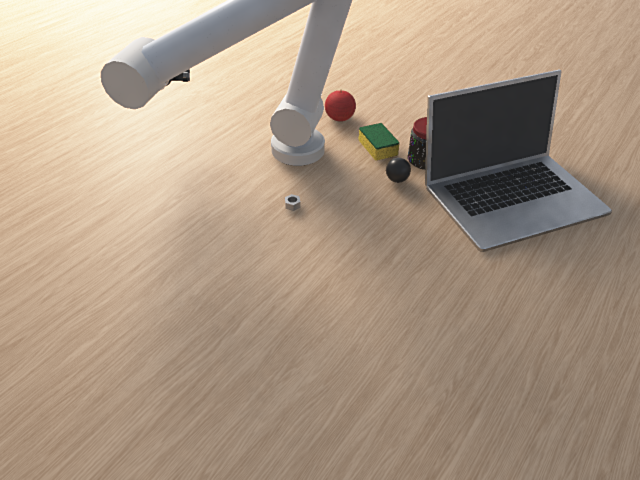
In camera coordinates, the surface at (x=525, y=154) has a depth of 1.4 m.
The distance from the camera to the sponge seen at (x=378, y=141) is 1.4 m.
The laptop seen at (x=502, y=162) lies at roughly 1.3 m from the camera.
The camera sees the ball seen at (x=398, y=170) at a depth of 1.3 m.
Of the surface at (x=619, y=265) and the surface at (x=485, y=176), the one nearer the lens is the surface at (x=619, y=265).
Comparing the surface at (x=182, y=300) with the surface at (x=300, y=126), the nearer to the camera is the surface at (x=182, y=300).
Depth-wise, of the surface at (x=395, y=177) and the surface at (x=566, y=106), the nearer is the surface at (x=395, y=177).
